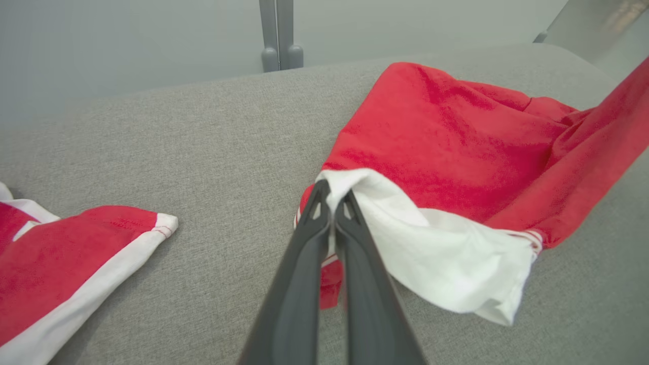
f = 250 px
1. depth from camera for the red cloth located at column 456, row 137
10.6 in
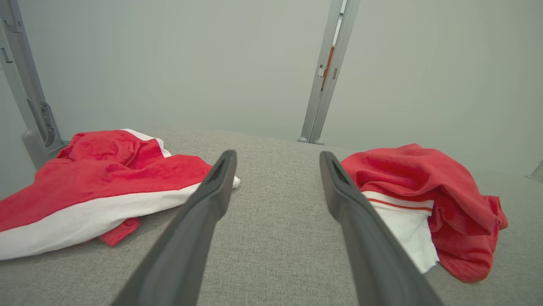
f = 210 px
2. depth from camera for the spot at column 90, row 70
27.0 in
